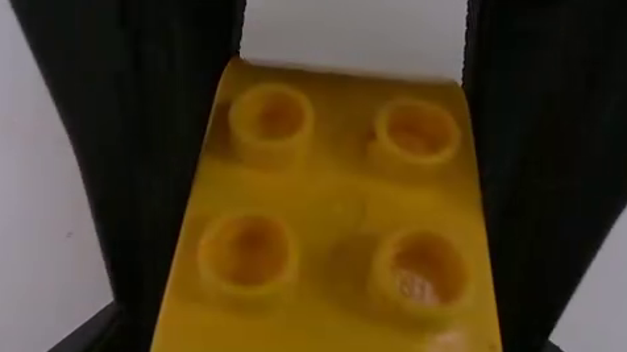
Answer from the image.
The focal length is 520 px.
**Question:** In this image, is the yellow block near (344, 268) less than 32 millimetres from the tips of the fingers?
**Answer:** No.

